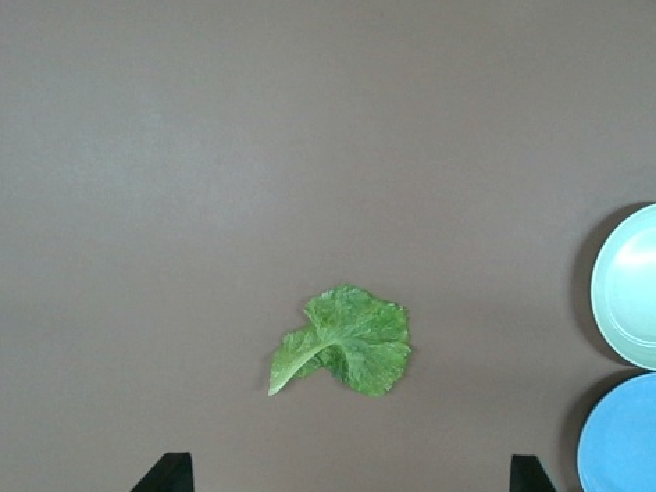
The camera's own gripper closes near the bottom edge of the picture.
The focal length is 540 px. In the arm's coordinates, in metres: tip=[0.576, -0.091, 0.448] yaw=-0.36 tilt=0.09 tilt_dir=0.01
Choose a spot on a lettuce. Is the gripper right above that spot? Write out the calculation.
Lettuce: pixel (355, 335)
Going straight down, the gripper lands at: (345, 315)
Gap right in the image ≈ 0.010 m
Gap up in the image ≈ -0.022 m
Image right, in the arm's axes = (cos(yaw), sin(yaw)) = (cos(-0.36), sin(-0.36)) = (0.936, -0.352)
Image up, in the arm's axes = (-sin(yaw), cos(yaw)) = (0.352, 0.936)
Move = gap right · image right + gap up · image up = 0.010 · (0.936, -0.352) + (-0.022) · (0.352, 0.936) = (0.002, -0.024) m
Target = tip + move = (0.576, -0.091) + (0.002, -0.024) = (0.578, -0.115) m
Distance to move = √(0.002² + (-0.024)²) = 0.024 m
Lined up (within 0.02 m)? 0.024 ≥ 0.02, so no
